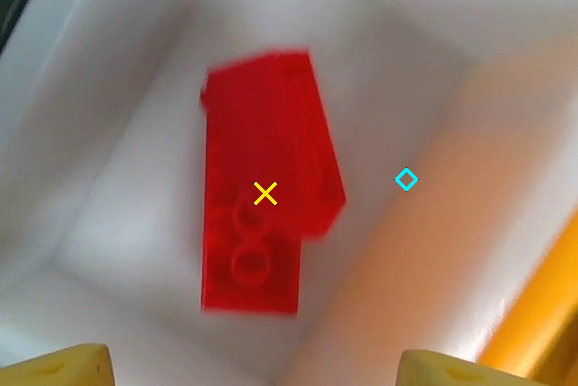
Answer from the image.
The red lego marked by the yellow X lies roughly 6.4 centimeters from the fingertips.
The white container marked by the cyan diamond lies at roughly 17.6 centimeters from the camera.
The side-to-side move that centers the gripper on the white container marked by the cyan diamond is 5.5 centimeters to the right.
